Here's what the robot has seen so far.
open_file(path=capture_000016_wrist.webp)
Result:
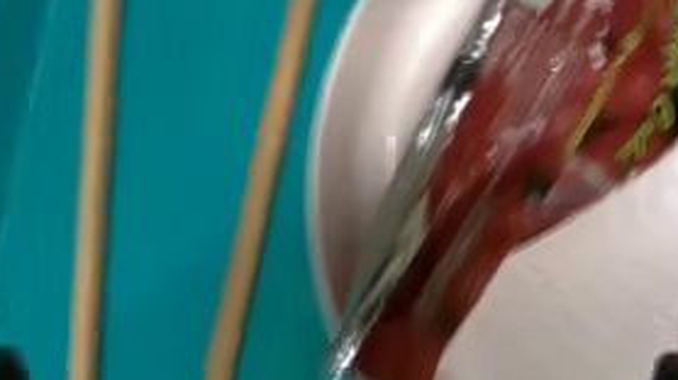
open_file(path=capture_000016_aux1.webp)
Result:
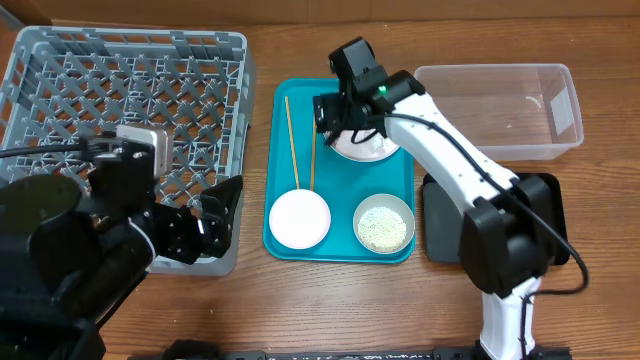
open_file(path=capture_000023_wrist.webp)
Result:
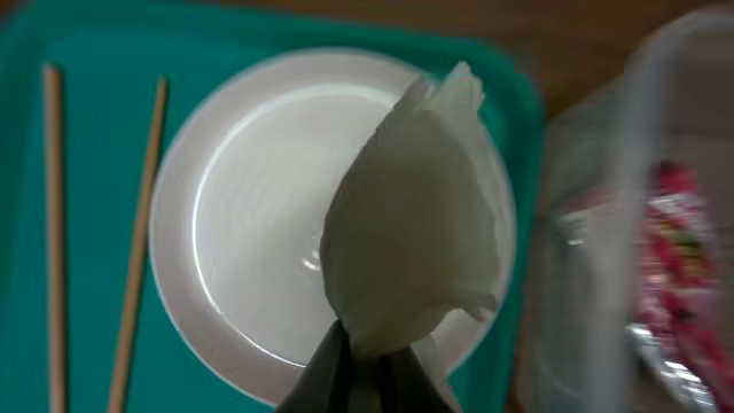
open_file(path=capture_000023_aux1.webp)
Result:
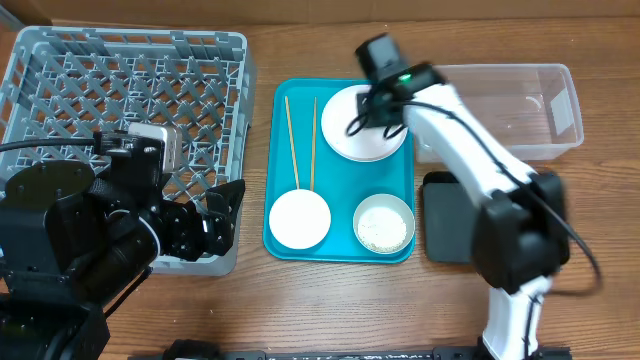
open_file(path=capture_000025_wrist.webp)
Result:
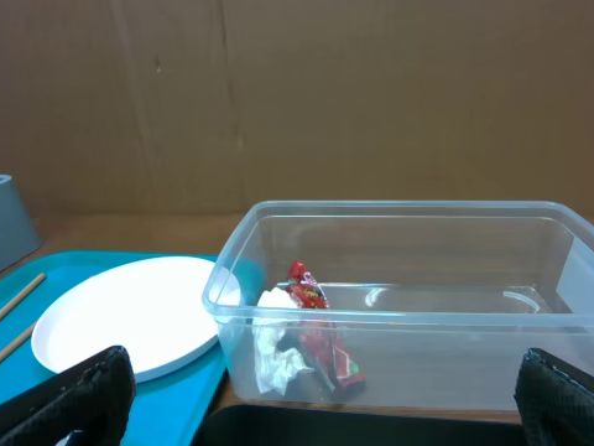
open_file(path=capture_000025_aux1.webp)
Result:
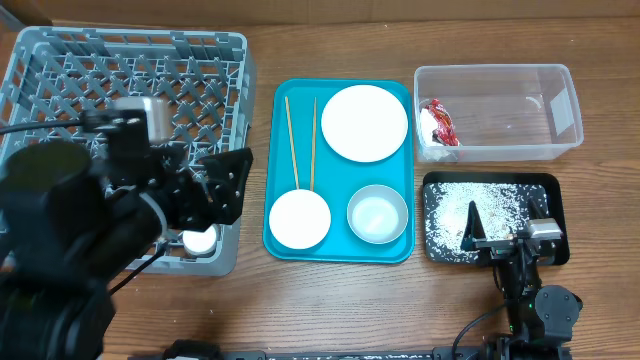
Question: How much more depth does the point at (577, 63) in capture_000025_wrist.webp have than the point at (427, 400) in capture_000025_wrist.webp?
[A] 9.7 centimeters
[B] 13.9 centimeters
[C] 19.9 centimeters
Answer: [C]

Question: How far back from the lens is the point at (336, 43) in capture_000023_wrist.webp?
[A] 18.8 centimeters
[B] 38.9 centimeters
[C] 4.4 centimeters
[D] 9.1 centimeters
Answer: [A]

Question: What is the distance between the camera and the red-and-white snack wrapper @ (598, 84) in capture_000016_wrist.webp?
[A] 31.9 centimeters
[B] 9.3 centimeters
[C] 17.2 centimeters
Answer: [C]

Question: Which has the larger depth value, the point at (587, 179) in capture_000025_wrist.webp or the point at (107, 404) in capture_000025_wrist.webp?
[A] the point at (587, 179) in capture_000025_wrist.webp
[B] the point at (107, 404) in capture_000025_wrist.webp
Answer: [A]

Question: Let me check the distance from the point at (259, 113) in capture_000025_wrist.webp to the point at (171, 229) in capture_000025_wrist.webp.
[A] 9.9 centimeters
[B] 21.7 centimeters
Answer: [B]

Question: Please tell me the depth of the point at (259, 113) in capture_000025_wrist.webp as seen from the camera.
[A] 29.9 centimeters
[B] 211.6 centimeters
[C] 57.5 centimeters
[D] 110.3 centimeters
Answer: [C]

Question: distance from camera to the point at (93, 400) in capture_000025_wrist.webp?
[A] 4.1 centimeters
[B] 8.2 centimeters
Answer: [B]

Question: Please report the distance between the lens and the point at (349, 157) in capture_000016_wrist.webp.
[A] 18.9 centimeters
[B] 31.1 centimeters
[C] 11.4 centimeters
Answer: [A]

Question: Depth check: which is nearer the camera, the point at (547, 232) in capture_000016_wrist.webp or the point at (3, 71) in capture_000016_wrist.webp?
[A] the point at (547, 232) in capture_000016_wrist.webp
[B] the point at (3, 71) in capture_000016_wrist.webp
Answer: [A]

